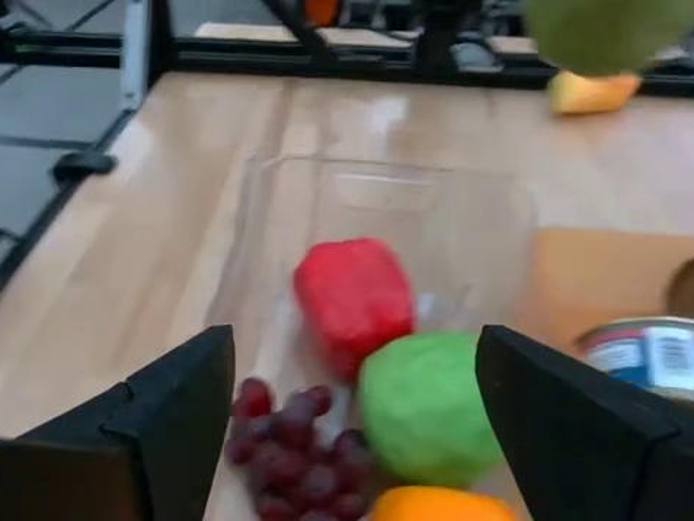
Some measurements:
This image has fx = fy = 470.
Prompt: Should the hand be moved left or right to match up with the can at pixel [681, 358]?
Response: Right.

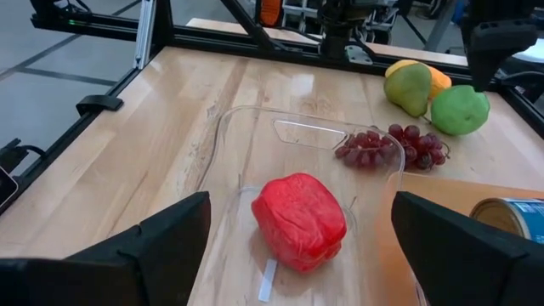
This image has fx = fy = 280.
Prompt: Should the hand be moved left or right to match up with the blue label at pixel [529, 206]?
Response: Right.

